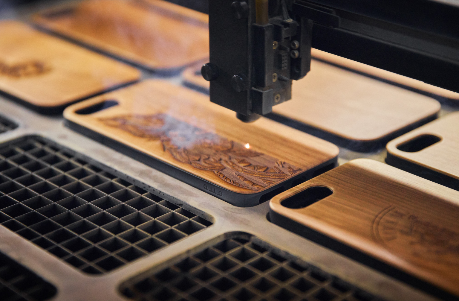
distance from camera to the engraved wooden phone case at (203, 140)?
Somewhere near 45.6cm.
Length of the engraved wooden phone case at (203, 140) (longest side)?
It's 14.6cm long.
